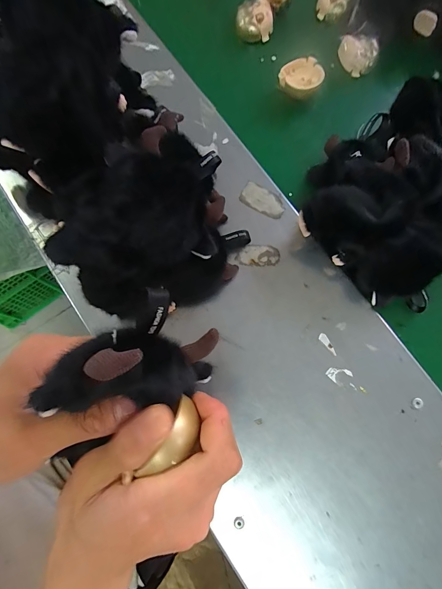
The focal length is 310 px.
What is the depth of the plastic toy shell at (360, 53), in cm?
37.7
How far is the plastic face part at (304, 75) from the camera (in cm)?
36.6
